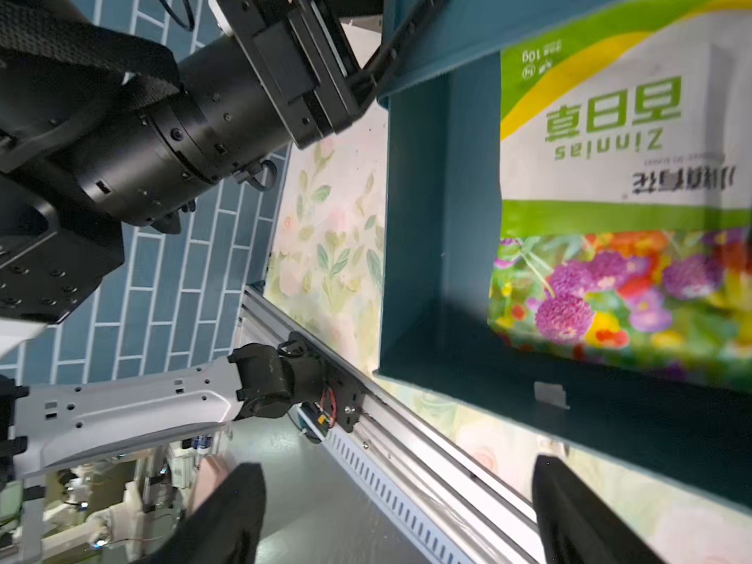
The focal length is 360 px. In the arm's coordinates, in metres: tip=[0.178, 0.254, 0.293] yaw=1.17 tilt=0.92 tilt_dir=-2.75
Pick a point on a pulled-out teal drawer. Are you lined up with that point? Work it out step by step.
Pulled-out teal drawer: at (425, 215)
Going straight down, the gripper lands at: (523, 412)
Gap right in the image: about -0.069 m
Gap up in the image: about 0.099 m
Image right, in the arm's axes = (cos(yaw), sin(yaw)) = (cos(1.17), sin(1.17)) = (0.390, 0.921)
Image up, in the arm's axes = (-sin(yaw), cos(yaw)) = (-0.921, 0.390)
Move = gap right * image right + gap up * image up = -0.069 * (0.390, 0.921) + 0.099 * (-0.921, 0.390) = (-0.118, -0.025) m
New position = tip + move = (0.178, 0.254) + (-0.118, -0.025) = (0.060, 0.229) m
Distance to move = sqrt((-0.118)^2 + (-0.025)^2) = 0.121 m
Lined up (within 0.02 m)? 0.121 >= 0.02, so no
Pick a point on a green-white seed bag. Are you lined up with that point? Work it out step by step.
Green-white seed bag: at (635, 159)
Going straight down, the gripper lands at: (523, 412)
Gap right in the image: about 0.043 m
Gap up in the image: about 0.106 m
Image right, in the arm's axes = (cos(yaw), sin(yaw)) = (cos(1.17), sin(1.17)) = (0.390, 0.921)
Image up, in the arm's axes = (-sin(yaw), cos(yaw)) = (-0.921, 0.390)
Move = gap right * image right + gap up * image up = 0.043 * (0.390, 0.921) + 0.106 * (-0.921, 0.390) = (-0.081, 0.081) m
New position = tip + move = (0.178, 0.254) + (-0.081, 0.081) = (0.097, 0.335) m
Distance to move = sqrt((-0.081)^2 + 0.081^2) = 0.115 m
Lined up (within 0.02 m)? 0.115 >= 0.02, so no
